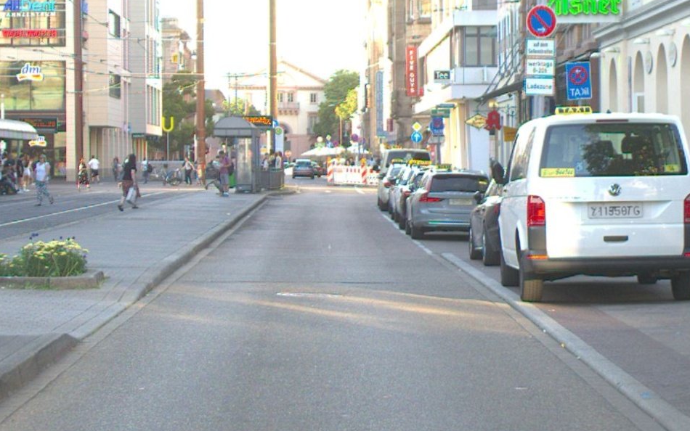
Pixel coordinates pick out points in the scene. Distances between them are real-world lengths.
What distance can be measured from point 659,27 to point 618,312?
105ft

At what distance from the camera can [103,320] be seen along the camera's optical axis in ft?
73.4

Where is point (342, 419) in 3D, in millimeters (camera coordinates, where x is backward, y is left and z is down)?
(-14511, 14, 1182)

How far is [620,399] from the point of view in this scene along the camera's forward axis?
52.6ft

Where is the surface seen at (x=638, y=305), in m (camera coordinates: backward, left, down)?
(-24.92, -2.94, 0.90)

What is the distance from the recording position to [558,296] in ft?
86.1

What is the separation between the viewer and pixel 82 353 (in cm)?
1901

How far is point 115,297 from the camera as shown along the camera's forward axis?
84.1 feet

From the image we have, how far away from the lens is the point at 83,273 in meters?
27.8

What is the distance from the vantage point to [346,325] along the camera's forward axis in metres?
21.9

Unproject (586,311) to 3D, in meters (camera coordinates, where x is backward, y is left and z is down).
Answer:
(-23.93, -2.32, 0.92)

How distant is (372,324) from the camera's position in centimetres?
2231

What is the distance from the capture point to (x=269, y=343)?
20018mm
